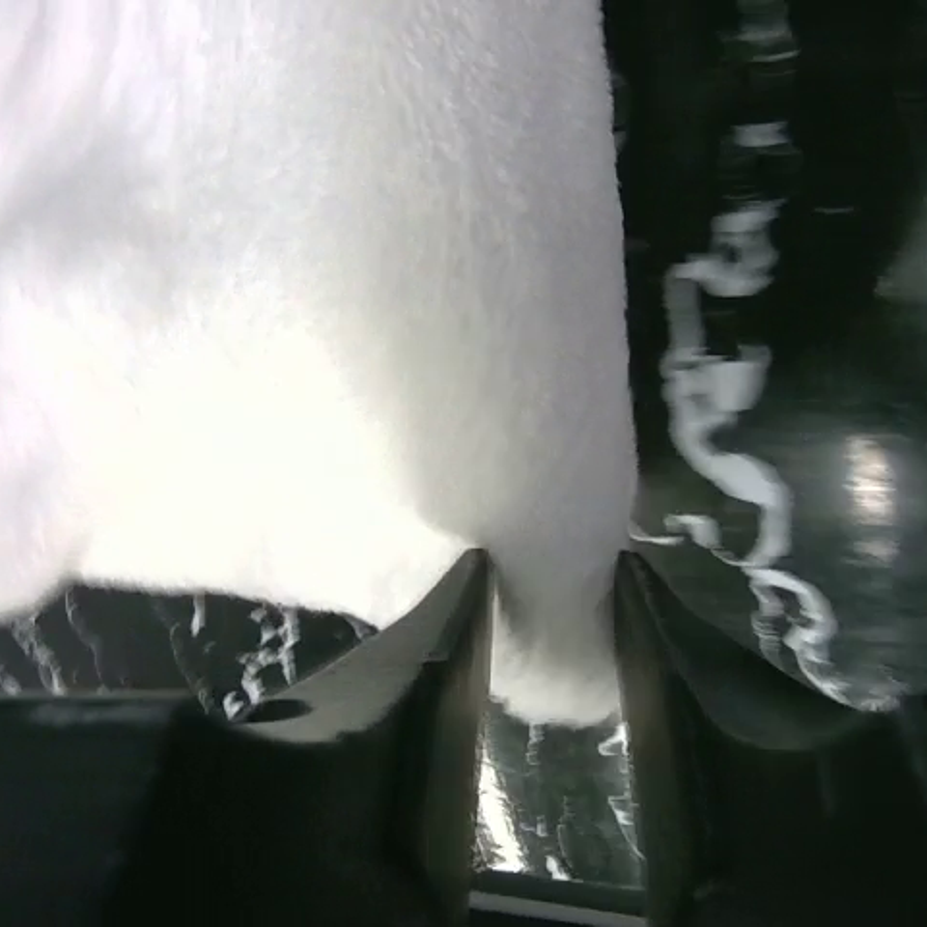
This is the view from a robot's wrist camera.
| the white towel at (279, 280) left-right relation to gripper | left |
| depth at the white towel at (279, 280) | 20.8 centimetres |
